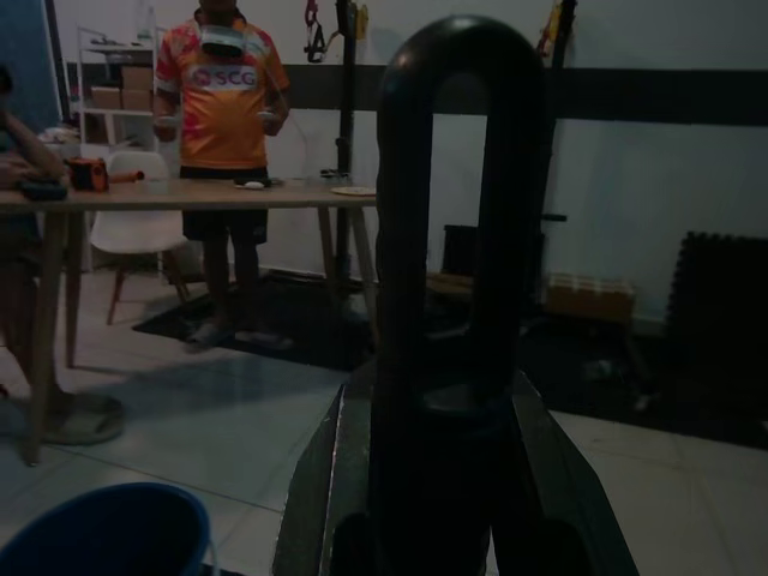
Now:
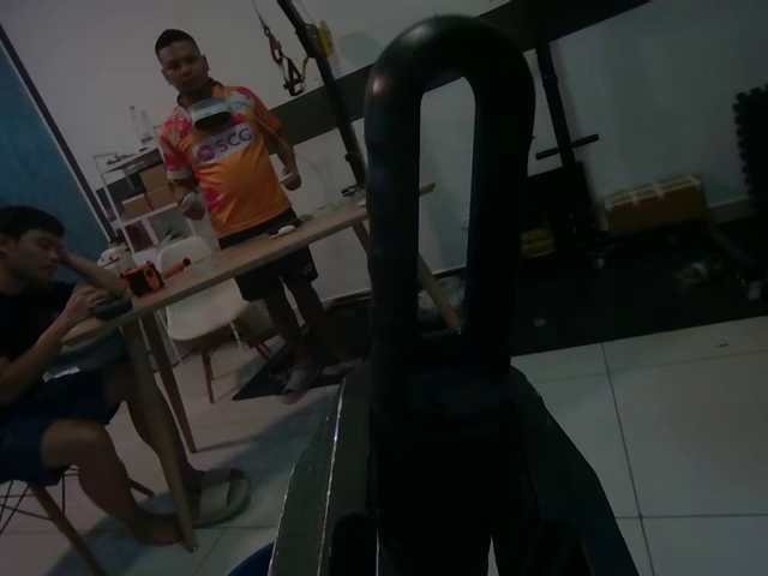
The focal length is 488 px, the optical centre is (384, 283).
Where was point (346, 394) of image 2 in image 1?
on the gripper
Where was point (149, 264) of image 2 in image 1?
[100, 162]
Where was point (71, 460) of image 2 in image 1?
out of view
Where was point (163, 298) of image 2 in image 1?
[103, 202]
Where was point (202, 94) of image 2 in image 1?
[222, 19]
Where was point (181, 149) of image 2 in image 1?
[179, 63]
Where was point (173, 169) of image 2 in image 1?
[161, 78]
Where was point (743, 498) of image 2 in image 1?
out of view
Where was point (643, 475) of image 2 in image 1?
hidden
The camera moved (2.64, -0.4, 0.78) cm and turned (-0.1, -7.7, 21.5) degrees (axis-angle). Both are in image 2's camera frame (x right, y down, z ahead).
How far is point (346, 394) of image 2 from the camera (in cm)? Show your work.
Same point in image 1: it moves with the camera, so can't triangulate
Estimated depth ~ 8.1 cm
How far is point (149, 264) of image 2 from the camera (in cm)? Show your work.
Same point in image 1: (100, 162)
Lens distortion: small
Corrected for the turn = (100, 162) rotated by (0.1, 7.7, -21.5) degrees = (158, 263)
Disparity in x = 158 - 149 = 9 px, too small to triangulate
Estimated depth ~ 139.4 cm
